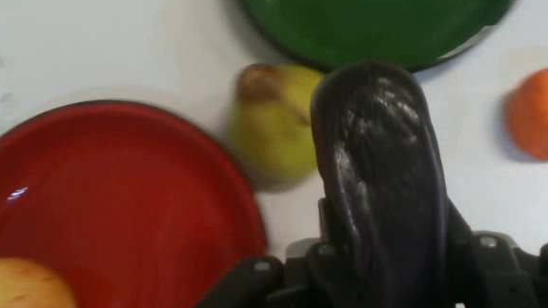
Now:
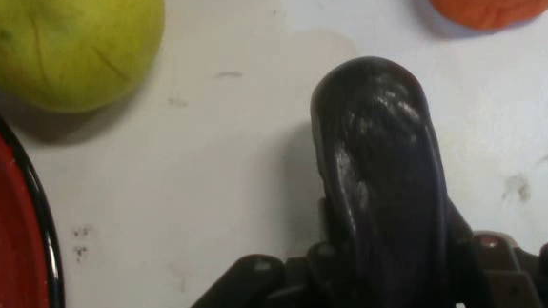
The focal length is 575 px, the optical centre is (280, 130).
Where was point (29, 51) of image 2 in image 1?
[280, 150]
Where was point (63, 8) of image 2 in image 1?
[303, 131]
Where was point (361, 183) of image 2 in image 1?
moved
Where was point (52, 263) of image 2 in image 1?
hidden
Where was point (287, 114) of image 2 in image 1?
hidden
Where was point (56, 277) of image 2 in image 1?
hidden
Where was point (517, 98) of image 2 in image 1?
out of view
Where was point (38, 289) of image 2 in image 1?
hidden
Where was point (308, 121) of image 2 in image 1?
hidden
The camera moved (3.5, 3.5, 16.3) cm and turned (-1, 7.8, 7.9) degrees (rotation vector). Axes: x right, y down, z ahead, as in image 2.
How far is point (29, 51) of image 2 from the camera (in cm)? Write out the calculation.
Same point in image 1: (280, 150)
Lens distortion: small
Corrected for the turn = (280, 150) rotated by (1, -7.8, -7.9) degrees = (204, 145)
Shift in x = 204 - 29 = 175 px
Pixels from centre = 204 - 280 = -76 px
Depth = (focal length * move right - pixels from centre * move ahead) / shift = (575 * 3.5 - (-76) * 16.3) / 175 = (2012.5 - (-1238.8)) / 175 = 3251.3 / 175 = 18.6 cm
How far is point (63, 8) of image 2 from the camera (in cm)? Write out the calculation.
Same point in image 1: (303, 131)
Lens distortion: small
Corrected for the turn = (303, 131) rotated by (1, -7.8, -7.9) degrees = (224, 123)
Shift in x = 224 - 63 = 161 px
Pixels from centre = 224 - 280 = -56 px
Depth = (focal length * move right - pixels from centre * move ahead) / shift = (575 * 3.5 - (-56) * 16.3) / 161 = (2012.5 - (-912.8)) / 161 = 2925.3 / 161 = 18.2 cm
